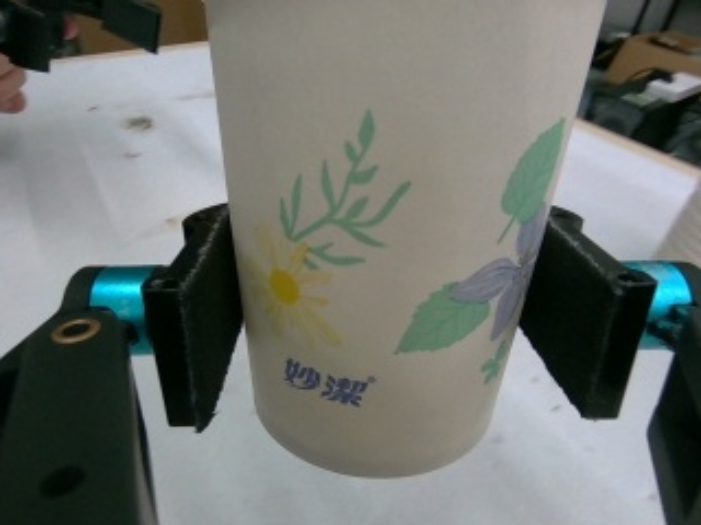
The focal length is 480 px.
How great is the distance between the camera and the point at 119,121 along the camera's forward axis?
37.4cm

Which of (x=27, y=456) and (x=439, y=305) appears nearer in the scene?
(x=27, y=456)

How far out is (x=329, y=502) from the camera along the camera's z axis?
0.161 metres

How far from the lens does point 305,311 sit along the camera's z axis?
70 mm

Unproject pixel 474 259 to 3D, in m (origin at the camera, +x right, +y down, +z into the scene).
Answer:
(0.017, 0.000, 0.067)

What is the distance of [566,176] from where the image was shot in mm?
360

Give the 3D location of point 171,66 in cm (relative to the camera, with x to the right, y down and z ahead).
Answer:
(-18.2, -20.0, 47.9)

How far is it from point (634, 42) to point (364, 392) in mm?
2830

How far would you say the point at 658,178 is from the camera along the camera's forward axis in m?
0.369

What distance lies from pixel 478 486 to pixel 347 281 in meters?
0.139

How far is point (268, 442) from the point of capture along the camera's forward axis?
6.92 inches

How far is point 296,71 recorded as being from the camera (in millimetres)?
54

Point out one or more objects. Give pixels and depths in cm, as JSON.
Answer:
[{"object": "flower-printed paper cup", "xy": [391, 219], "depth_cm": 6.0}]

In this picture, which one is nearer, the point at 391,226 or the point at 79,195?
the point at 391,226

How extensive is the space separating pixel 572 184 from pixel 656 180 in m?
0.073

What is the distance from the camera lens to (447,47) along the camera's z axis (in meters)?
0.051

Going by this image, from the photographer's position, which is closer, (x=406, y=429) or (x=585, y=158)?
(x=406, y=429)

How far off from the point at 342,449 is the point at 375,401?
0.046ft
